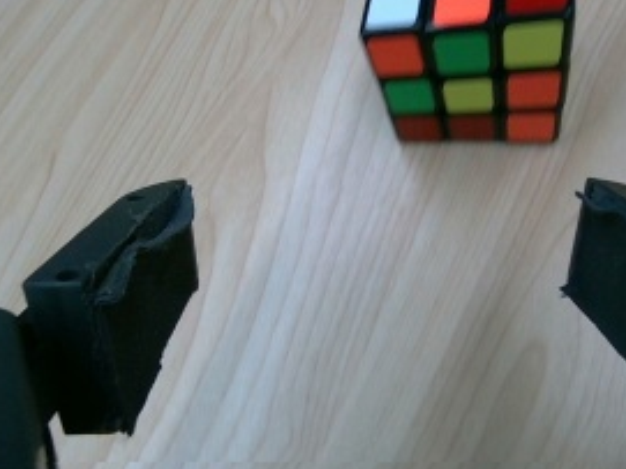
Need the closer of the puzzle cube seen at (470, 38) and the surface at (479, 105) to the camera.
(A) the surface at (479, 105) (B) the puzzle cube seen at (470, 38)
B
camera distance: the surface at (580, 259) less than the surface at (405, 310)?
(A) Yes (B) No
A
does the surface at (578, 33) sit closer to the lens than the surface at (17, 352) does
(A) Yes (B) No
B
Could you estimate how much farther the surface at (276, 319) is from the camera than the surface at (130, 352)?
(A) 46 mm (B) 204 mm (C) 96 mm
C
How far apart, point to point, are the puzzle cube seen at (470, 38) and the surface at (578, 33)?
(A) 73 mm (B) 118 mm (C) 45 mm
A
